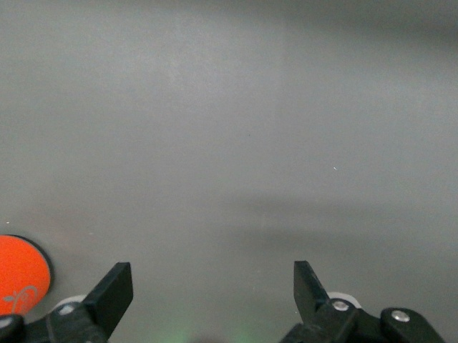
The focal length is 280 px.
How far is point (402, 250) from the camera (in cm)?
61.9
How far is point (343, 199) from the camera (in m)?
0.599
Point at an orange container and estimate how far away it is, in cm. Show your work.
Location: (26, 269)
Opposite edges: (26, 239), (26, 312)
Apparent span = 312 - 239 = 73 px
Actual span ≈ 15.0 cm
Distance from the camera = focal length · actual span / apparent span = 280 · 15.0 / 73 = 57.5 cm
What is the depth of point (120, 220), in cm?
61.4
